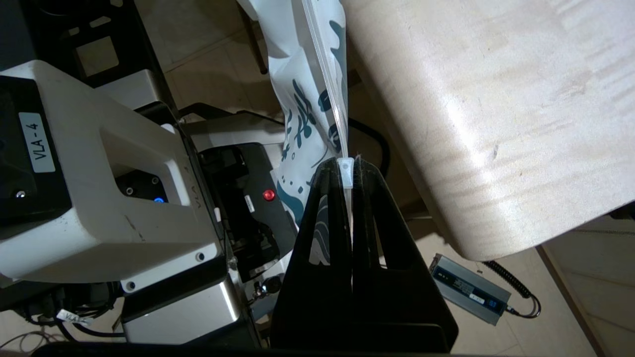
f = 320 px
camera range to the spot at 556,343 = 90.9 cm.
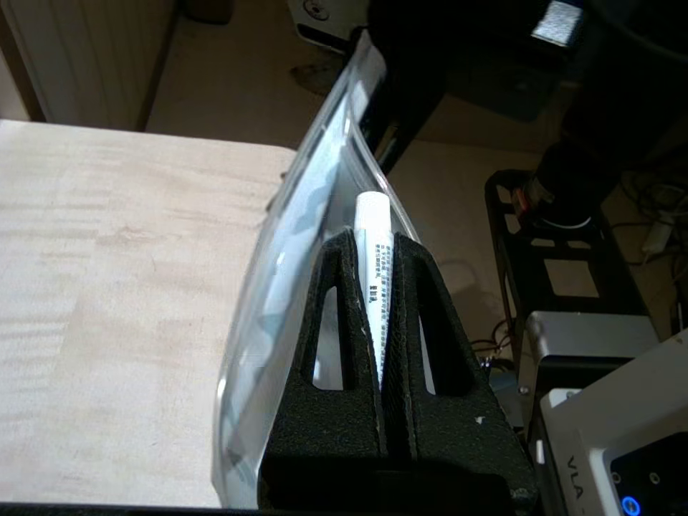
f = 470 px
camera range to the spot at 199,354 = 22.2 cm.
